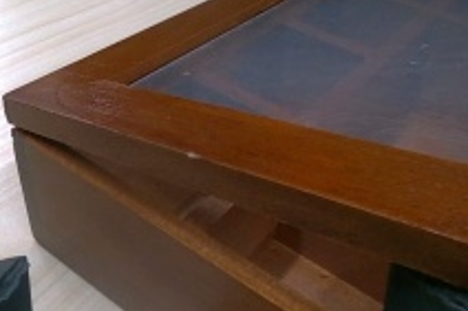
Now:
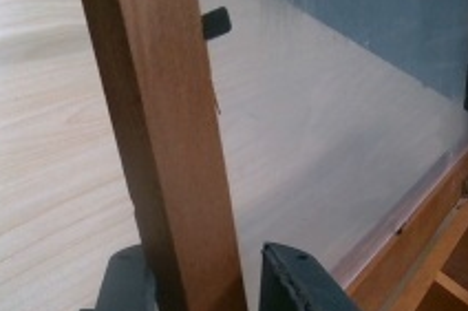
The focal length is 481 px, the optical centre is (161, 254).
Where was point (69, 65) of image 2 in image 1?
out of view
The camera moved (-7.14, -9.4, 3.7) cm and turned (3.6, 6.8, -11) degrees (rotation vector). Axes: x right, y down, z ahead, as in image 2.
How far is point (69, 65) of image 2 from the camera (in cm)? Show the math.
In image 1: out of view, so can't triangulate
Depth ≈ 31.4 cm
